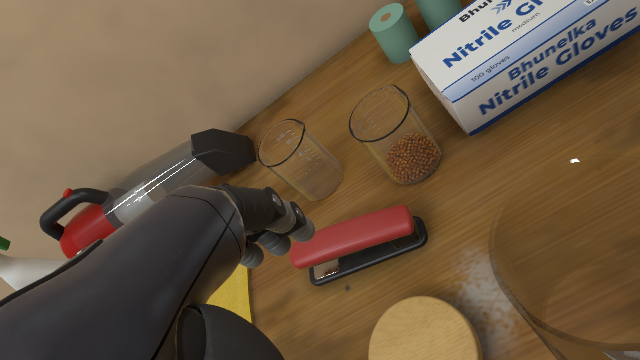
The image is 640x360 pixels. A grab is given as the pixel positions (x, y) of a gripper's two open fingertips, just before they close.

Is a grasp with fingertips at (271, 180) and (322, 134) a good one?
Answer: Yes

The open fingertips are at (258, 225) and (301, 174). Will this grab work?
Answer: No

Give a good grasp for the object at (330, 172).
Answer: [[281, 189], [327, 139]]

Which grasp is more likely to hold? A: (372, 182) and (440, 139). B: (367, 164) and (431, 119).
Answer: B

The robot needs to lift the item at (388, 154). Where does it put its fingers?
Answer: [[366, 166], [432, 125]]

